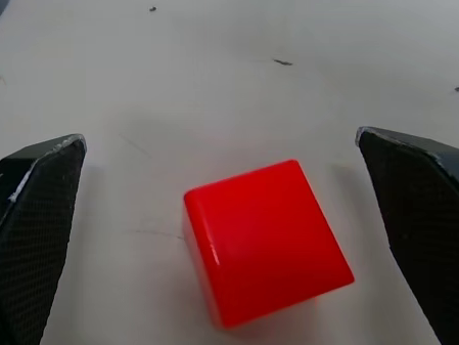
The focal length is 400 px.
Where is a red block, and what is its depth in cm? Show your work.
Position in the image: (264, 250)
Edge pixels: (238, 176), (286, 306)
Size in pixels = sqrt((286 - 238)**2 + (306 - 176)**2) = 139 px
Physical size ~ 2.8 cm
Distance from the camera = focal length * physical size / size in pixels = 400 * 2.8 / 139 = 8.1 cm
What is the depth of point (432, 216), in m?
0.07
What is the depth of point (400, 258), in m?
0.08
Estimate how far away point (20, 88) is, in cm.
13.2
